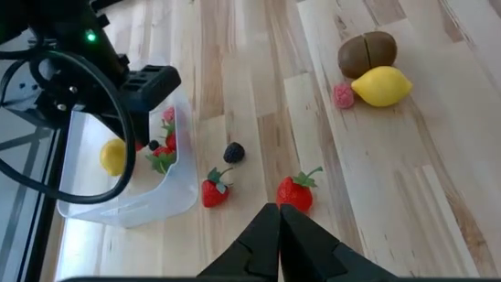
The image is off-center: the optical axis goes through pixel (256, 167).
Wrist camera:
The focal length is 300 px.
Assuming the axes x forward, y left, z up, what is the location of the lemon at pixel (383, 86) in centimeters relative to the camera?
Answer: (31.1, -13.4, 8.6)
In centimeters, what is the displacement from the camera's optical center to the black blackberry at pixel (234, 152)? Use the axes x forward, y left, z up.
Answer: (35.0, 2.6, 1.8)
